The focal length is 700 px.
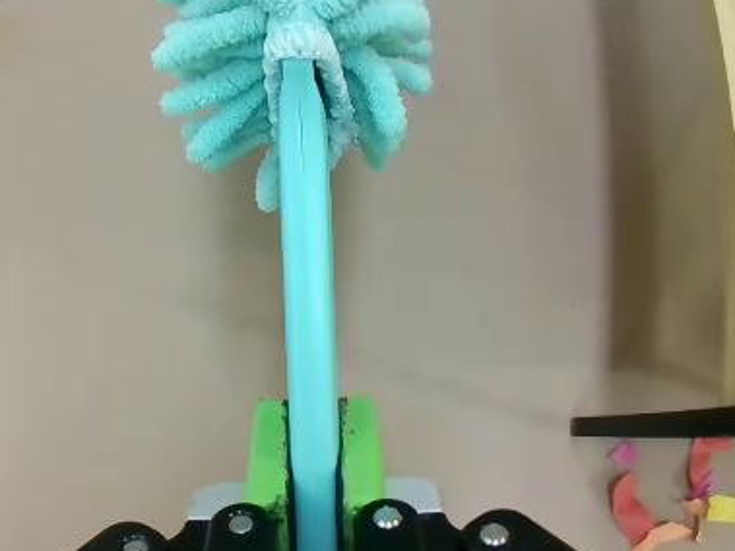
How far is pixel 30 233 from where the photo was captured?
37.6 centimetres

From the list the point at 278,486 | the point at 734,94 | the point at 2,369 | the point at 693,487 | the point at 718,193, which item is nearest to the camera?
the point at 278,486

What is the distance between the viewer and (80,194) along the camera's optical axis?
38.5 cm

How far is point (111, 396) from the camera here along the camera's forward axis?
36.5cm

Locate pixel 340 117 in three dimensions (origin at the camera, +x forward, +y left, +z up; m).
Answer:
(0.136, 0.005, 0.031)

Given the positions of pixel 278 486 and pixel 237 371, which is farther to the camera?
pixel 237 371

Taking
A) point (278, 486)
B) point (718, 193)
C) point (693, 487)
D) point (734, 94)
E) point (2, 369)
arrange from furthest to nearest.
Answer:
point (718, 193) > point (693, 487) > point (2, 369) > point (734, 94) > point (278, 486)

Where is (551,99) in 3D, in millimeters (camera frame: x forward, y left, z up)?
(428, -120, 110)

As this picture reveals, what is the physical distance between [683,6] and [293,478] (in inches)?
18.82

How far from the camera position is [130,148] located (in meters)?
0.393

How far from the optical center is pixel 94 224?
382mm

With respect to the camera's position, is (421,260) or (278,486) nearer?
(278,486)

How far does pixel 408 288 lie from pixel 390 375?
0.050 metres

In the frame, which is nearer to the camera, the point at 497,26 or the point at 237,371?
the point at 237,371

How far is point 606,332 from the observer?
404mm

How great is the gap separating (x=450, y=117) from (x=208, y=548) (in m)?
0.356

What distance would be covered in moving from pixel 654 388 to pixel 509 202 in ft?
0.476

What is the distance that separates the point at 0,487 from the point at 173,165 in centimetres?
21.5

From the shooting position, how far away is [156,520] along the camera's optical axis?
0.355 m

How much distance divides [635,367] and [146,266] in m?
0.295

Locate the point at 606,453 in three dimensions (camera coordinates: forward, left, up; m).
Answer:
(0.390, -0.143, -0.105)

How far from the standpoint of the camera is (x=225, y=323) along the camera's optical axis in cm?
38.0

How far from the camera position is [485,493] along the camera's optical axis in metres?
0.378
